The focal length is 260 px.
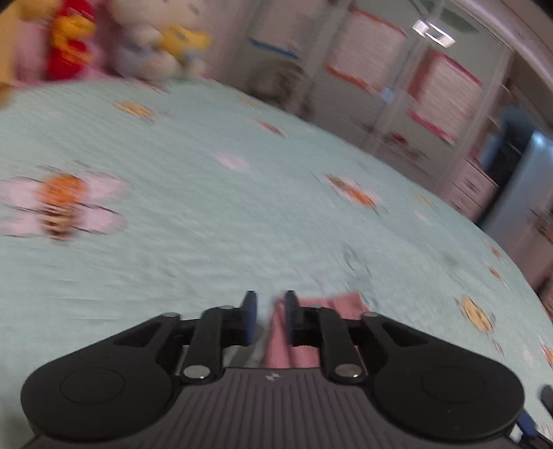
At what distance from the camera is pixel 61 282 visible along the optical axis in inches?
5.16

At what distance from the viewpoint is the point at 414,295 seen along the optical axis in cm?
29.1

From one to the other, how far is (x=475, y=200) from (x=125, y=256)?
8.097 feet

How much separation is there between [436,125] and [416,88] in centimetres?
32.7

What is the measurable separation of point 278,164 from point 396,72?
1.778m

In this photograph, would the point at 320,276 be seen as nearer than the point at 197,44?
Yes

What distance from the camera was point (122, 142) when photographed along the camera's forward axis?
1.007ft

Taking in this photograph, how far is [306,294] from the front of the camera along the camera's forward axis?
223 millimetres

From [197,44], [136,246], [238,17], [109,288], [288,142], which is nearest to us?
[109,288]

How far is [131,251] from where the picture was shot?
182mm

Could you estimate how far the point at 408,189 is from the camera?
2.725 ft

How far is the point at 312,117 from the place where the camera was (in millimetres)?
1876

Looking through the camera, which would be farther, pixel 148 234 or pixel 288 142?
pixel 288 142

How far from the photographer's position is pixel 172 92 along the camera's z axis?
2.138 ft

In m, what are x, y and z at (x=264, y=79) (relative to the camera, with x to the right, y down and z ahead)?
(-0.052, -1.245, 1.810)

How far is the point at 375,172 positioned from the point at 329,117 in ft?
4.207

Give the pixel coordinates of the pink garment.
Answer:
(340, 304)

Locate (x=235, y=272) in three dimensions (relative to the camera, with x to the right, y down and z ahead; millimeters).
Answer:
(-30, 32, 212)

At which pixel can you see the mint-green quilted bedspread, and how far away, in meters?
(194,241), 0.220 meters
